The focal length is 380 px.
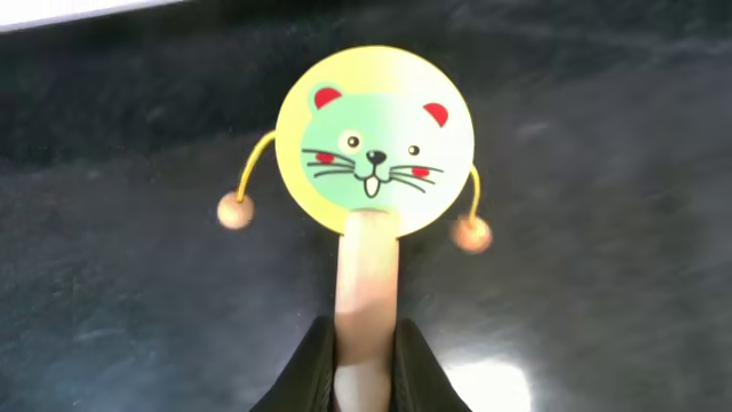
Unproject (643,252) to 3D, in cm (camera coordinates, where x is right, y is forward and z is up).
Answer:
(15.3, 20.3, -2.3)

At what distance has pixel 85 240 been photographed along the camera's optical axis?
8.40 inches

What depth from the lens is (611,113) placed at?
0.708 feet

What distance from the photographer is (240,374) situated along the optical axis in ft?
0.654

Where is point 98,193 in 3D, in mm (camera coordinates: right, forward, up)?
(-155, 217, 9)

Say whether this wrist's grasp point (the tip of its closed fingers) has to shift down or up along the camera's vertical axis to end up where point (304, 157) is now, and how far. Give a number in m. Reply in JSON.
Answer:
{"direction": "up", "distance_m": 0.043}

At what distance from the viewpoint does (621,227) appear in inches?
8.09

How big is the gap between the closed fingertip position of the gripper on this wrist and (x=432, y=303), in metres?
0.111

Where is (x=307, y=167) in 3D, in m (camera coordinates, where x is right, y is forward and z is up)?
(-0.014, 0.089, 0.010)

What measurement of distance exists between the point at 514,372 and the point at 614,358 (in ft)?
0.176

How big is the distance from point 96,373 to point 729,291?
13.49 inches

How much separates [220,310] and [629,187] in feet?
0.781

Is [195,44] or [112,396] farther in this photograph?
[195,44]

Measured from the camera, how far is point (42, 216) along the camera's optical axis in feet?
0.709

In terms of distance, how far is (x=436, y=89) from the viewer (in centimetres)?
8.8

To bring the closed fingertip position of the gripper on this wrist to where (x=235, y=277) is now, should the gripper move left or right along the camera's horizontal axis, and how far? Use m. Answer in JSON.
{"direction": "left", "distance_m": 0.072}

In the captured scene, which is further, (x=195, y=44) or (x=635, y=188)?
(x=195, y=44)

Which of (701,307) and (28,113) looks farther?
(28,113)

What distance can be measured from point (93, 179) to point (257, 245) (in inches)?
4.23

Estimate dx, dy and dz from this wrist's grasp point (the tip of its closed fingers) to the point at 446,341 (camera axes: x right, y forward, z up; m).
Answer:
(0.044, 0.099, -0.040)

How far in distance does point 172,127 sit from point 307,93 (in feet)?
0.558

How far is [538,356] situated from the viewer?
0.644 ft

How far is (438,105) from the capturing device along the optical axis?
0.290 ft

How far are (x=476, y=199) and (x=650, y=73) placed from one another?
0.129 meters

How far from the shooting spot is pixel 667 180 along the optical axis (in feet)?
0.684
